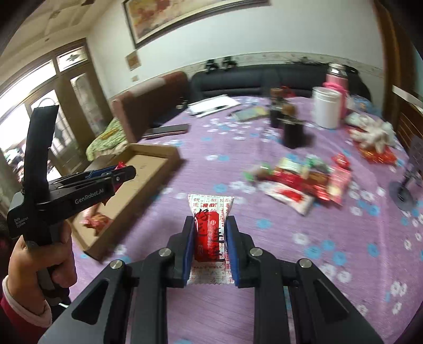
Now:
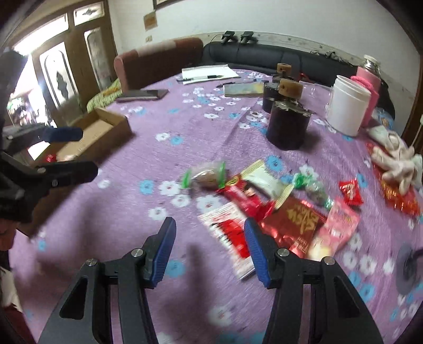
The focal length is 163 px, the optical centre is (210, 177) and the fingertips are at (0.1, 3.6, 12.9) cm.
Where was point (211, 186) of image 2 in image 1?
[264, 176]
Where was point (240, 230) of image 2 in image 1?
[291, 191]
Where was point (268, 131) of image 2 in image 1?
[282, 139]
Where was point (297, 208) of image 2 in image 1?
[314, 174]
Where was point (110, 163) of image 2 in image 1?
[177, 182]
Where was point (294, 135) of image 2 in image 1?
[298, 138]
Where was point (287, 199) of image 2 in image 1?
[307, 172]
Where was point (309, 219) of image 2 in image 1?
[322, 177]
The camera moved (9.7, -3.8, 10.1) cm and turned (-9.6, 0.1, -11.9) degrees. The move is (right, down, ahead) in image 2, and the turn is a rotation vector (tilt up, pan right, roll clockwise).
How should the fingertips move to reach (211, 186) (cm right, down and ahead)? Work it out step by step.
Same point in image 1: (264, 176)
Lens distortion: small
Without the rotation = (264, 176) rotated by (9.6, -0.1, 11.9) degrees = (266, 160)
Disparity in x = 266 - 211 = 55 px
Pixels from centre = 266 - 210 = 56 px
Depth = (focal length × move right - pixels from centre × move ahead) / disparity = (163 × 9.7 - 56 × 10.1) / 55 = (1581.1 - 565.6) / 55 = 1015.5 / 55 = 18.5 cm
Right of the camera = (x - centre x) × depth / focal length = (211 - 210) × 18.5 / 163 = 0.1 cm
Down from the camera = (y - centre y) × depth / focal length = (186 - 177) × 18.5 / 163 = 1.0 cm
Offset = (right, down, depth) - fingertips = (0.1, 1.0, 18.5) - (0.1, 3.6, 12.9) = (0.0, -2.6, 5.6) cm
Between the fingers? no
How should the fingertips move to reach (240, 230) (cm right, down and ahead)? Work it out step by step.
Same point in image 1: (291, 191)
Lens distortion: small
Without the rotation = (291, 191) rotated by (9.6, -0.1, 11.9) degrees = (288, 180)
Disparity in y = 180 - 230 = -50 px
Pixels from centre = 180 - 177 = 3 px
Depth = (focal length × move down - pixels from centre × move ahead) / disparity = (163 × (-3.8) - 3 × 10.1) / (-50) = (-619.4 - 30.3) / (-50) = -649.7 / (-50) = 13.0 cm
Right of the camera ≈ 2.6 cm
Down from the camera ≈ 4.4 cm
Offset = (right, down, depth) - fingertips = (2.6, 4.4, 13.0) - (0.1, 3.6, 12.9) = (2.5, 0.8, 0.1) cm
Between the fingers? maybe
